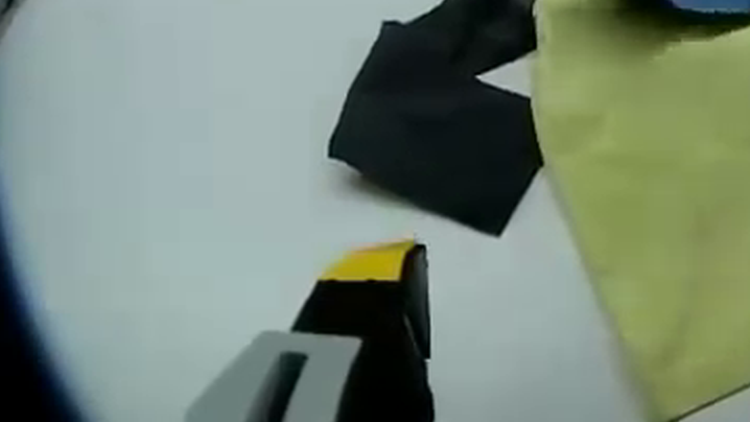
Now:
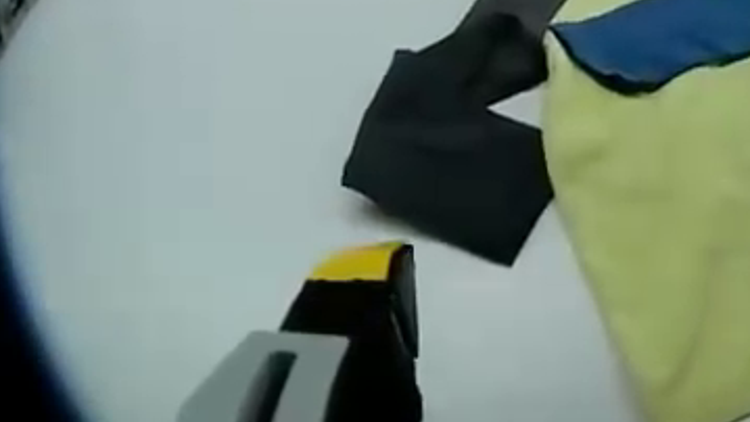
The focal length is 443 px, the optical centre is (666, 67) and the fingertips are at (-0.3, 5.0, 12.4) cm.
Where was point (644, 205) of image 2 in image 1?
[634, 176]
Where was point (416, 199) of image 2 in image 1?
[404, 170]
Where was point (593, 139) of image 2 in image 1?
[582, 109]
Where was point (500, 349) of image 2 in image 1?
[492, 323]
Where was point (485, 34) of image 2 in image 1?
[473, 5]
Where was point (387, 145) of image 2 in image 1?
[374, 116]
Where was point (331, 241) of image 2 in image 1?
[333, 234]
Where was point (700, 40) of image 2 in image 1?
[689, 12]
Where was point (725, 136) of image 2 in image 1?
[714, 106]
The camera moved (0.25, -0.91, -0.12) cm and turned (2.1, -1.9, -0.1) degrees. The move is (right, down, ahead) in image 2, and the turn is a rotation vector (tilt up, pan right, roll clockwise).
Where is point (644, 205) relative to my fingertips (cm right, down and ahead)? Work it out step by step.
In image 1: (634, 176)
Lens distortion: too large to triangulate
Depth ≈ 22.7 cm
Right of the camera ≈ -1.2 cm
Down from the camera ≈ 7.4 cm
Offset = (right, down, depth) - fingertips = (-1.2, 7.4, 22.7) - (-0.3, 5.0, 12.4) = (-0.9, 2.4, 10.3) cm
Would closing now pinch that exact spot? no
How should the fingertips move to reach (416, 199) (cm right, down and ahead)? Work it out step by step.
In image 1: (404, 170)
Lens distortion: too large to triangulate
Depth ≈ 19.7 cm
Right of the camera ≈ -13.1 cm
Down from the camera ≈ 6.9 cm
Offset = (right, down, depth) - fingertips = (-13.1, 6.9, 19.7) - (-0.3, 5.0, 12.4) = (-12.8, 1.9, 7.3) cm
Would closing now pinch that exact spot? no
